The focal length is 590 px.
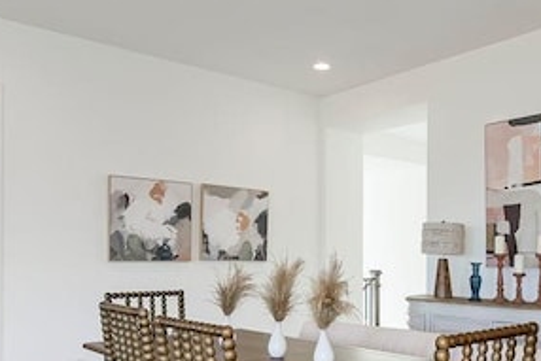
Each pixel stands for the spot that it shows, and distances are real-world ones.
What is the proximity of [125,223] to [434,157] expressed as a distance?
2.58m

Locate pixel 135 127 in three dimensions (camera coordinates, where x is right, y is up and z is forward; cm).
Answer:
(-108, 42, 520)

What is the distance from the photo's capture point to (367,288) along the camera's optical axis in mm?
7703

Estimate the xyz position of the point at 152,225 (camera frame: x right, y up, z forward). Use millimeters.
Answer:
(-957, -397, 5139)

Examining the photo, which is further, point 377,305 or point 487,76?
point 377,305

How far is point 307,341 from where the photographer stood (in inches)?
119

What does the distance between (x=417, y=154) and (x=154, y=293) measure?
5.71 metres

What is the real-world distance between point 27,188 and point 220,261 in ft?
5.49

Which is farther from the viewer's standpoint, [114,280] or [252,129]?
[252,129]

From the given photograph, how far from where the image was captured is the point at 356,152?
6476 mm

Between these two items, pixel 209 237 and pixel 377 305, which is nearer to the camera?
pixel 209 237

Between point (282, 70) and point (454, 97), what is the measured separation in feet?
5.23

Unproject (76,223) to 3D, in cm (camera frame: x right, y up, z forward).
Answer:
(-146, -36, 483)

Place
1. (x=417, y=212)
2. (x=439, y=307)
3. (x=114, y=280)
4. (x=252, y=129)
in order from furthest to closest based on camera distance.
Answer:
(x=417, y=212)
(x=252, y=129)
(x=114, y=280)
(x=439, y=307)

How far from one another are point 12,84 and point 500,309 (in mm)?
3795

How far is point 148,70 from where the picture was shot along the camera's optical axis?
17.4 feet

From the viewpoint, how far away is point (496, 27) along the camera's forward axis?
13.7 feet

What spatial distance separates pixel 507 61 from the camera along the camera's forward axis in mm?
4374

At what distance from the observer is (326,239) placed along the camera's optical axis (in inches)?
243

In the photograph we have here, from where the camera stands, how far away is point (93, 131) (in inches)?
197

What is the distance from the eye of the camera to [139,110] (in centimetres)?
523

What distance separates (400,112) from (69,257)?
3088 millimetres

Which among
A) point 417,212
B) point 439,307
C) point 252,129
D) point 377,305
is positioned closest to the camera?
point 439,307
